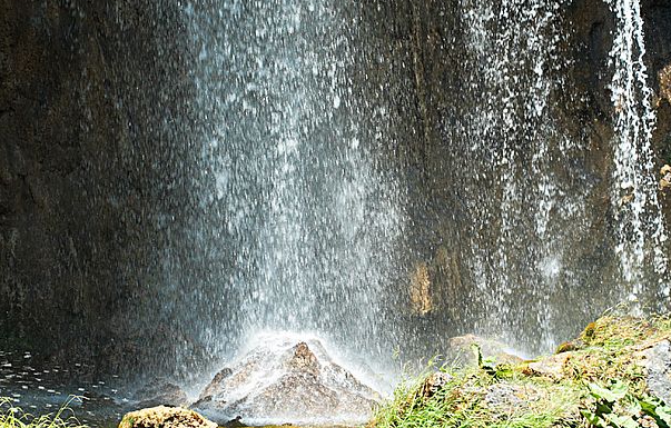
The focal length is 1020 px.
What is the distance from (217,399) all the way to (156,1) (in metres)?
6.05

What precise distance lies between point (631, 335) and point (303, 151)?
7.63 meters

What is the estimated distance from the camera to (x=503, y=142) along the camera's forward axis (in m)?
13.1

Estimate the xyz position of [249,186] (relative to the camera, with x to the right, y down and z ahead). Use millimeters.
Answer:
(-1120, -362, 13416)

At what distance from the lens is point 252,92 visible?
13334 mm

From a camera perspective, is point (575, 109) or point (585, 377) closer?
point (585, 377)

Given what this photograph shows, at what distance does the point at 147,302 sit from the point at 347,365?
2.91m

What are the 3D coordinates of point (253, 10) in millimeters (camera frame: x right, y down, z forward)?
(-1057, -2613, 13248)

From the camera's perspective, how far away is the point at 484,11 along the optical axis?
12913 millimetres

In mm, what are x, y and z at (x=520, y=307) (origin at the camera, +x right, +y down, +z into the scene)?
(2347, 1188, 12970)

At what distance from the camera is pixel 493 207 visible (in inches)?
516

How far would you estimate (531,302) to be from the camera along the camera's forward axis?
1291cm

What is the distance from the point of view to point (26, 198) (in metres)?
13.0

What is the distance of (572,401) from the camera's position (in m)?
4.86

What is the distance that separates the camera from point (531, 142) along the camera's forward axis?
1296 centimetres

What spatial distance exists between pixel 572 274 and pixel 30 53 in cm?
732

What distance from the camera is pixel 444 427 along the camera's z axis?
15.4 feet

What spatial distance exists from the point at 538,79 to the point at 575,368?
7946 millimetres

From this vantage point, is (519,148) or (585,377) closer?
(585,377)

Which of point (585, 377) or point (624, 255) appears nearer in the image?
point (585, 377)

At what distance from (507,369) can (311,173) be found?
8.07m
